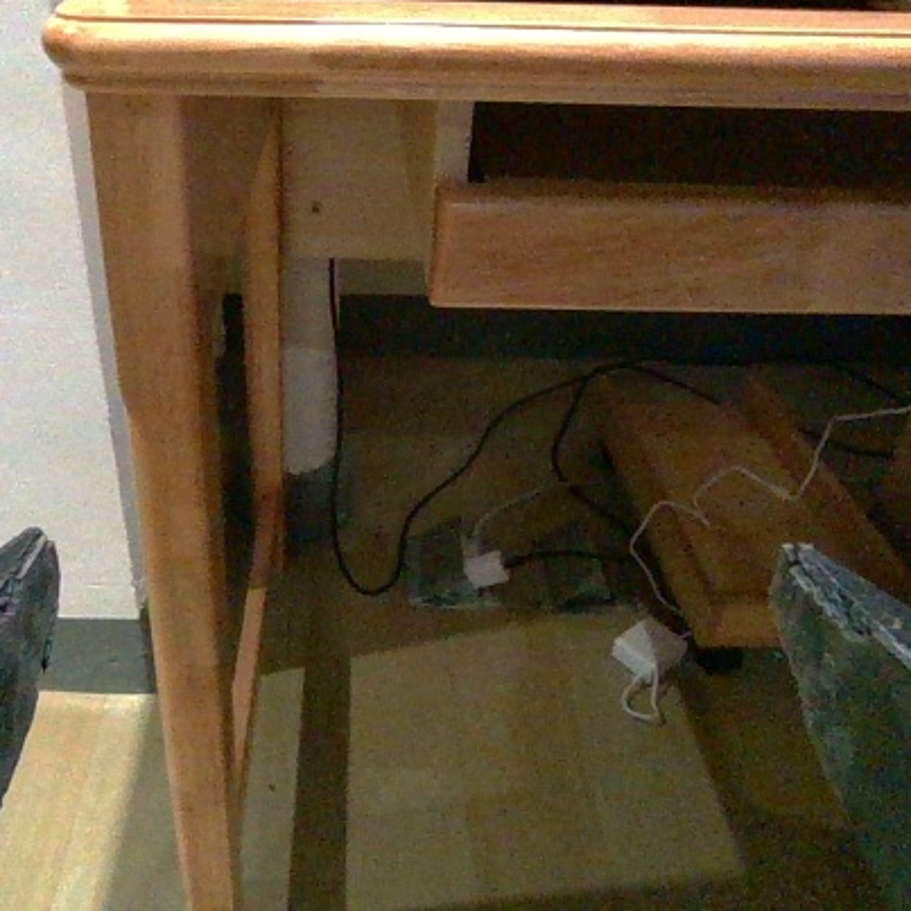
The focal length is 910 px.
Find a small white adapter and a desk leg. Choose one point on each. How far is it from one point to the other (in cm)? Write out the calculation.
Small white adapter: at (647, 649), depth ≈ 98.5 cm
Desk leg: at (177, 159), depth ≈ 34.2 cm
Gap in the image plane ≈ 55.3 cm
Depth gap = 98.5 - 34.2 = 64.3 cm
Total distance = sqrt(gap in the image plane^2 + depth gap^2) = sqrt(55.3^2 + 64.3^2) = 84.8 cm
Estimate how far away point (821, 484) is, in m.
1.08
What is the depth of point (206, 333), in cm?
41.0
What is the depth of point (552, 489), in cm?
124.3
